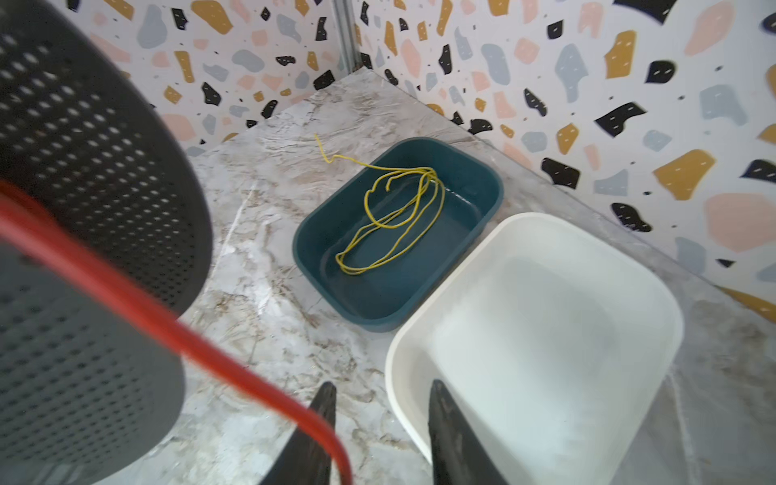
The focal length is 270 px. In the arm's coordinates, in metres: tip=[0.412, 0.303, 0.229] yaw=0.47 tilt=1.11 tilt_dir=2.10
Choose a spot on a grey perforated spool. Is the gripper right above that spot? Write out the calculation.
Grey perforated spool: pixel (76, 174)
Going straight down, the gripper lands at: (403, 434)
Error right in the picture ~ -0.103 m
Error up in the picture ~ 0.061 m
Picture right, in the arm's axes = (cos(yaw), sin(yaw)) = (cos(0.47), sin(0.47)) = (0.892, 0.453)
Picture up, in the arm's axes = (-sin(yaw), cos(yaw)) = (-0.453, 0.892)
Move = error right * picture right + error up * picture up = -0.103 * (0.892, 0.453) + 0.061 * (-0.453, 0.892) = (-0.120, 0.008) m
New position = tip + move = (0.412, 0.303) + (-0.120, 0.008) = (0.292, 0.311) m
Distance to move = sqrt((-0.120)**2 + 0.008**2) = 0.120 m
Lined up (within 0.02 m)? 0.120 >= 0.02, so no
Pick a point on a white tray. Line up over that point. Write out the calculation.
White tray: pixel (548, 330)
Going straight down, the gripper lands at: (403, 434)
Error right in the picture ~ 0.158 m
Error up in the picture ~ 0.084 m
Picture right, in the arm's axes = (cos(yaw), sin(yaw)) = (cos(0.47), sin(0.47)) = (0.892, 0.453)
Picture up, in the arm's axes = (-sin(yaw), cos(yaw)) = (-0.453, 0.892)
Move = error right * picture right + error up * picture up = 0.158 * (0.892, 0.453) + 0.084 * (-0.453, 0.892) = (0.103, 0.147) m
New position = tip + move = (0.412, 0.303) + (0.103, 0.147) = (0.515, 0.450) m
Distance to move = sqrt(0.103**2 + 0.147**2) = 0.179 m
Lined up before moving (within 0.02 m)? 0.179 >= 0.02, so no
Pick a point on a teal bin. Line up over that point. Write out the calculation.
Teal bin: pixel (376, 298)
Going straight down, the gripper lands at: (403, 434)
Error right in the picture ~ -0.026 m
Error up in the picture ~ 0.128 m
Picture right, in the arm's axes = (cos(yaw), sin(yaw)) = (cos(0.47), sin(0.47)) = (0.892, 0.453)
Picture up, in the arm's axes = (-sin(yaw), cos(yaw)) = (-0.453, 0.892)
Move = error right * picture right + error up * picture up = -0.026 * (0.892, 0.453) + 0.128 * (-0.453, 0.892) = (-0.081, 0.102) m
New position = tip + move = (0.412, 0.303) + (-0.081, 0.102) = (0.331, 0.405) m
Distance to move = sqrt((-0.081)**2 + 0.102**2) = 0.130 m
Lined up before moving (within 0.02 m)? 0.130 >= 0.02, so no
